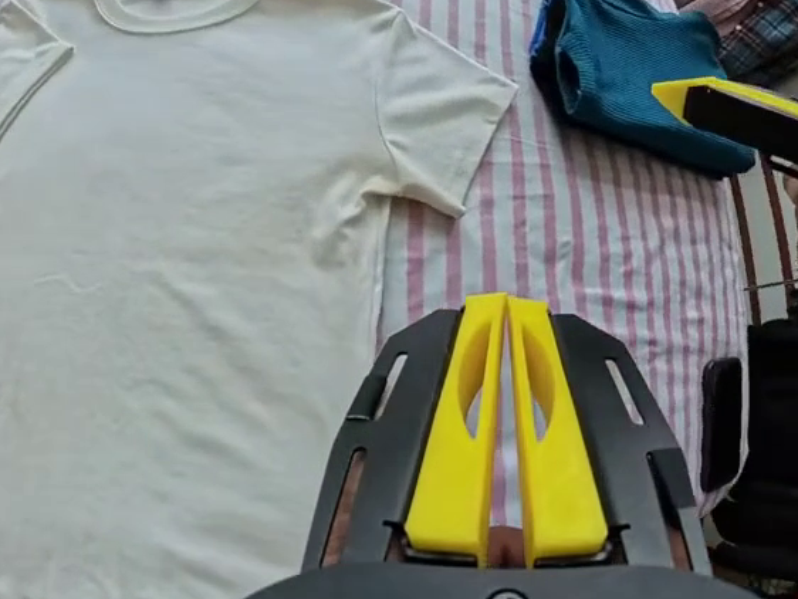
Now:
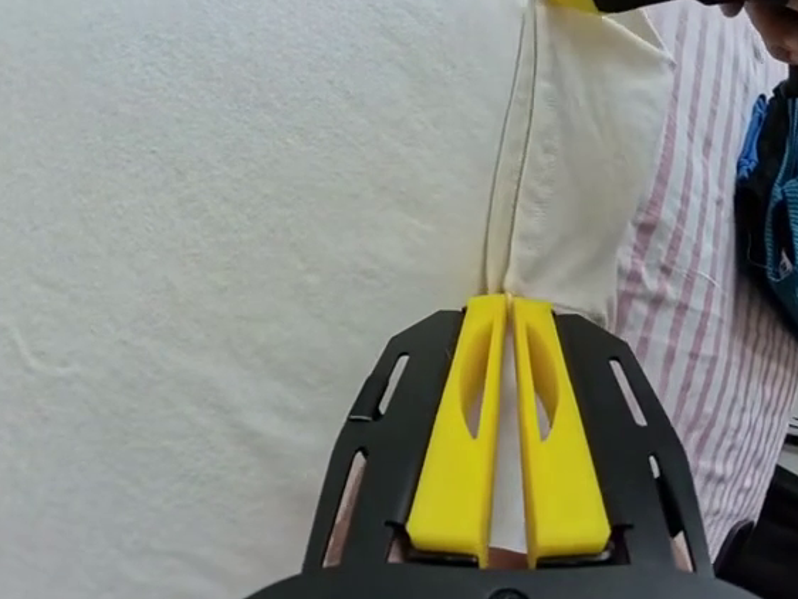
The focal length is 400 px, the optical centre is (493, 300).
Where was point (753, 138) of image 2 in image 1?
[540, 27]
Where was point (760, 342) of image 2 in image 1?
[626, 176]
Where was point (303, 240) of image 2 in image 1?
[190, 194]
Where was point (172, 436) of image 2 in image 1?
[146, 302]
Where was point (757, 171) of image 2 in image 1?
[543, 45]
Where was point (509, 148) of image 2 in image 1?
[285, 114]
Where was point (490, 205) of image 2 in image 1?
[282, 145]
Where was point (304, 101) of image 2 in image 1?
[176, 138]
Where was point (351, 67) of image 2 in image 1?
[193, 114]
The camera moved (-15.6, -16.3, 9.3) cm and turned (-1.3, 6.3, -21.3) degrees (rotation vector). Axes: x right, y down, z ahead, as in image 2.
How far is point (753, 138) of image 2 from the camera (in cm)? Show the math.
In image 1: (540, 27)
Lens distortion: too large to triangulate
Depth by eye ≈ 39.7 cm
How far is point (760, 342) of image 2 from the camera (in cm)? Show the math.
In image 1: (626, 176)
Lens distortion: too large to triangulate
Depth by eye ≈ 42.8 cm
